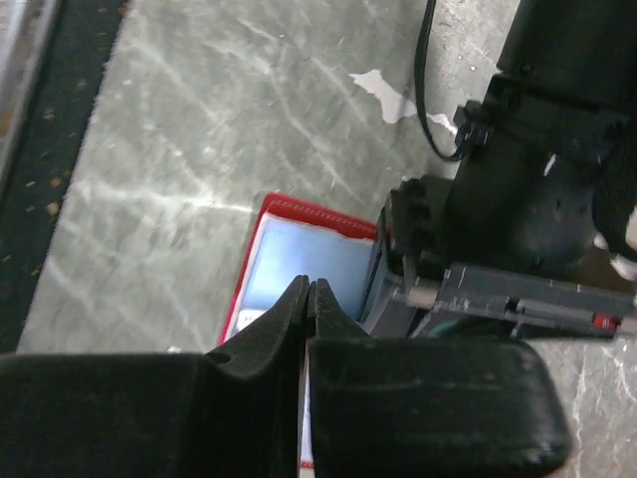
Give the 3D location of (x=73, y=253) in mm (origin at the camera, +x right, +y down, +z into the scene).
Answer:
(-122, 8, 187)

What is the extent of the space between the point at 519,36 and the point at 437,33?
0.278ft

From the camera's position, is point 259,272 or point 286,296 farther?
point 259,272

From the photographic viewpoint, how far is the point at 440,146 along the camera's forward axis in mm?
213

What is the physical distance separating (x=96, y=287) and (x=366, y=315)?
0.134 metres

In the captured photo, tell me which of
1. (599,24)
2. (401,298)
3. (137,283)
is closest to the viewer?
(599,24)

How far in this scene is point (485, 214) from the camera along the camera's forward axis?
0.142m

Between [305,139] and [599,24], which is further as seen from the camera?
[305,139]

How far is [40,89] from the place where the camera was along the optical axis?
0.578 ft

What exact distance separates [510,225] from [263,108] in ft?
0.403

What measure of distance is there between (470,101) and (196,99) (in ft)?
0.396

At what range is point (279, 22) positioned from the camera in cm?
18.1

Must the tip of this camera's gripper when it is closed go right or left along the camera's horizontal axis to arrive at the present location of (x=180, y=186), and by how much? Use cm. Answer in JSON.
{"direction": "left", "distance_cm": 6.8}

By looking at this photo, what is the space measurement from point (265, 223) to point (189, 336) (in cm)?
7.6

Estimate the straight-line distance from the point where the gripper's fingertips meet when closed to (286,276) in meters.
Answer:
0.056

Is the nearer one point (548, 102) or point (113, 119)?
point (548, 102)

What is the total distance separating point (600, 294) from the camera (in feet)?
0.441

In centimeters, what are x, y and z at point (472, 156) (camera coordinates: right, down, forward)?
(5.4, -2.9, 14.4)

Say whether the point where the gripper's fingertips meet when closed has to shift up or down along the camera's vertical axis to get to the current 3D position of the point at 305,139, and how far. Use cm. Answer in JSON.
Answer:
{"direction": "up", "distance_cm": 6.5}

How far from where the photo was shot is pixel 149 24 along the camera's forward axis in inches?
6.71

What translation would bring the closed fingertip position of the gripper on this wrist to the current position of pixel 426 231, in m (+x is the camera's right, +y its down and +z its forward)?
(0.042, -0.019, 0.002)

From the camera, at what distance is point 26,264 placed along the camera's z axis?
19.9 centimetres

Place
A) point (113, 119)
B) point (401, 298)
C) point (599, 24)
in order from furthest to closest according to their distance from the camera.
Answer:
point (113, 119) → point (401, 298) → point (599, 24)

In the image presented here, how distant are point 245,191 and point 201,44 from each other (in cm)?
7.0

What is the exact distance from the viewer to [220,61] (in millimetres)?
180

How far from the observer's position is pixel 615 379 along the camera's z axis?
286mm

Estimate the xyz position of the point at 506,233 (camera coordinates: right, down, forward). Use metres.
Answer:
(0.064, -0.001, 0.139)
